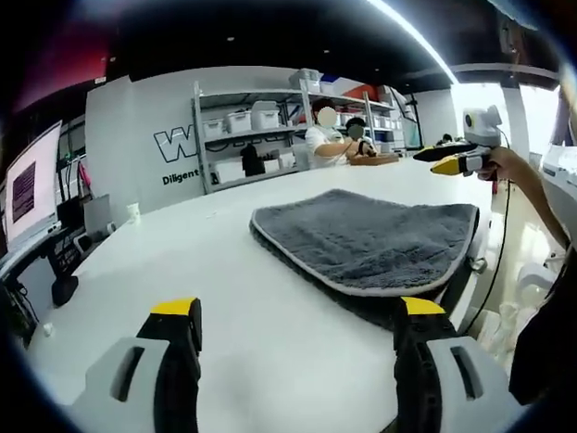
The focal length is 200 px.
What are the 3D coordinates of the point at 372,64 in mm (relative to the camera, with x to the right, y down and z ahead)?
(1748, -3213, 2921)

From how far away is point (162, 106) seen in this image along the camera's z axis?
6.706 feet

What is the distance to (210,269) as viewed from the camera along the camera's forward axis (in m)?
0.251

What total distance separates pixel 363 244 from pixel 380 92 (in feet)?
17.934

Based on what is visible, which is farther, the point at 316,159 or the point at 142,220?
the point at 316,159

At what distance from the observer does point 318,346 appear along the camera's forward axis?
119 millimetres

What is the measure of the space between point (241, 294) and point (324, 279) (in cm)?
9.0

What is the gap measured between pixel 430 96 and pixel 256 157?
514.2 cm

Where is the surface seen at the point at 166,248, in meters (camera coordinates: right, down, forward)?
(-0.258, 0.066, 0.352)

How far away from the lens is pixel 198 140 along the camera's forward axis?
239.9cm

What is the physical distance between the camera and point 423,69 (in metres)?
2.820

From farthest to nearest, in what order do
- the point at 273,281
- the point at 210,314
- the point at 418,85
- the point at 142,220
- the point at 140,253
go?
the point at 418,85
the point at 142,220
the point at 140,253
the point at 273,281
the point at 210,314

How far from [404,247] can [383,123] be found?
14.378 ft

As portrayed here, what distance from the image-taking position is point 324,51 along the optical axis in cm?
244.9

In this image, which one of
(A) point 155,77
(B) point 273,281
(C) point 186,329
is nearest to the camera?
(C) point 186,329

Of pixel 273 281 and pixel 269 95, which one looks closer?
pixel 273 281

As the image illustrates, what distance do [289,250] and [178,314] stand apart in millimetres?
170

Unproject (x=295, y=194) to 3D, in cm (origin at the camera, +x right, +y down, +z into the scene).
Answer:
(2.4, -7.4, 64.7)

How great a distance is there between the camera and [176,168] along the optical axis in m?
2.372

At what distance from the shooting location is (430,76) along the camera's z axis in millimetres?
3090

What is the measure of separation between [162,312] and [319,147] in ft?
5.262

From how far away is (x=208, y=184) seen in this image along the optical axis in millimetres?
2111

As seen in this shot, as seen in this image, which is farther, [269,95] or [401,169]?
[269,95]
